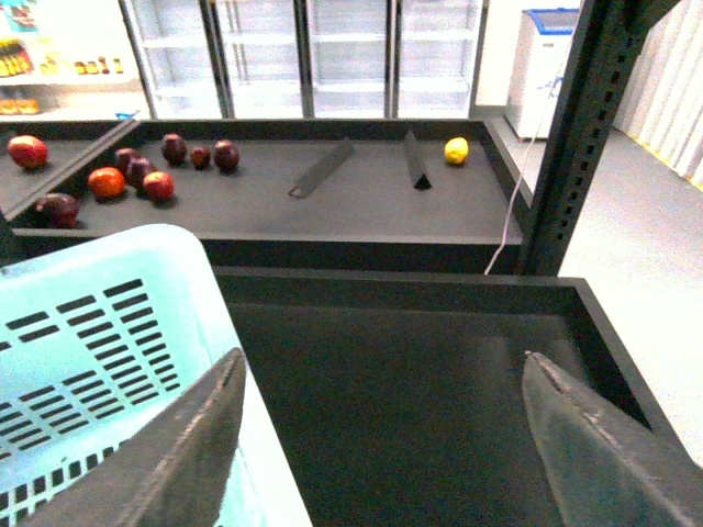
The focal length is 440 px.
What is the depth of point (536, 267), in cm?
78.2
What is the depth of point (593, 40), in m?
0.563
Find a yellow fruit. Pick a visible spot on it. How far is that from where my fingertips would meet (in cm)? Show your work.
Where the fingertips would meet: pixel (386, 366), depth ~ 10.0 cm
Yellow fruit: pixel (455, 152), depth ~ 127.9 cm
Ahead = object depth - fingertip depth = 127.9 - 10.0 = 117.9 cm
Right of the fingertips ~ 29.5 cm
Down from the fingertips ~ -36.4 cm
Total distance = sqrt(ahead**2 + right**2 + down**2) = sqrt(117.9**2 + 29.5**2 + (-36.4)**2) = 126.9 cm
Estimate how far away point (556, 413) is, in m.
0.086
